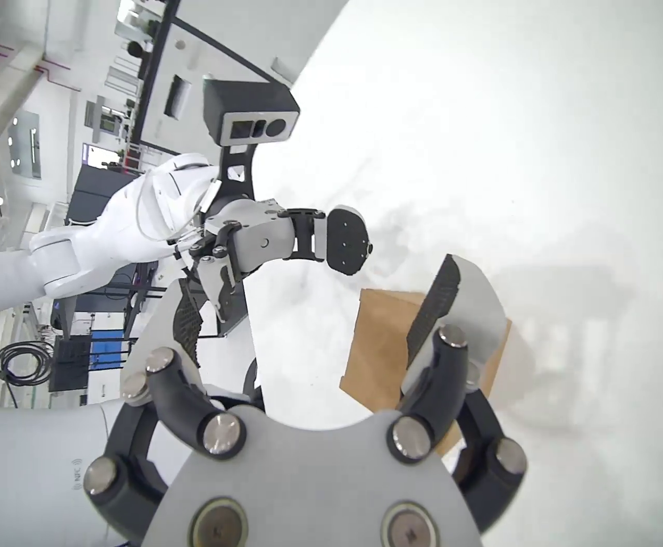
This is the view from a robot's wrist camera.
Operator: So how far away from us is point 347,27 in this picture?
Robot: I'd say 35.8 centimetres.
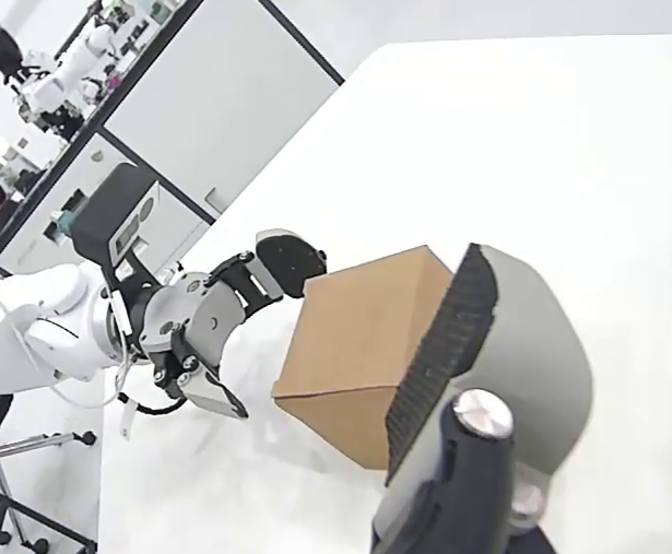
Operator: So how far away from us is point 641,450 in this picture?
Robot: I'd say 24.2 centimetres.
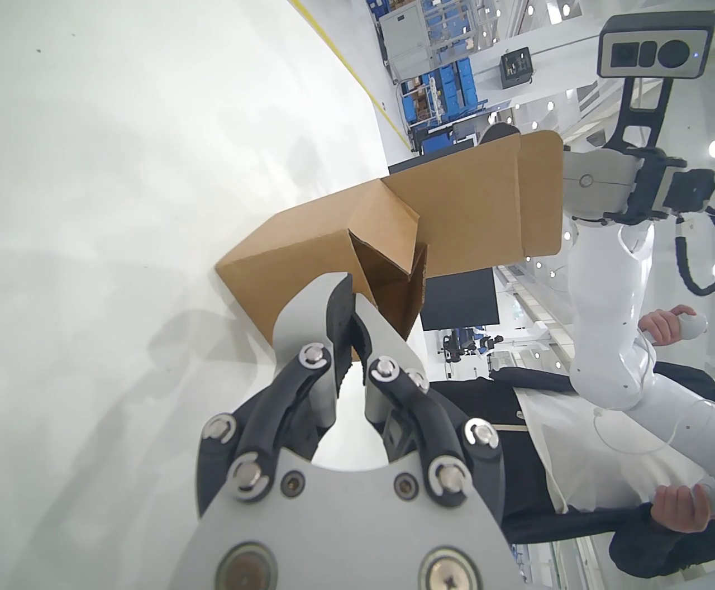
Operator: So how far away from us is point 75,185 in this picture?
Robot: I'd say 9.0 centimetres.
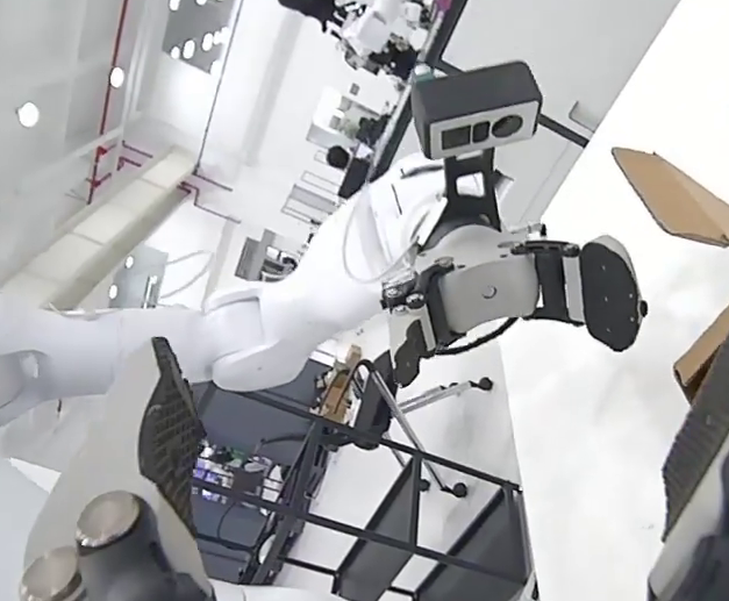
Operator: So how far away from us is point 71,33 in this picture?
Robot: I'd say 540.8 centimetres.
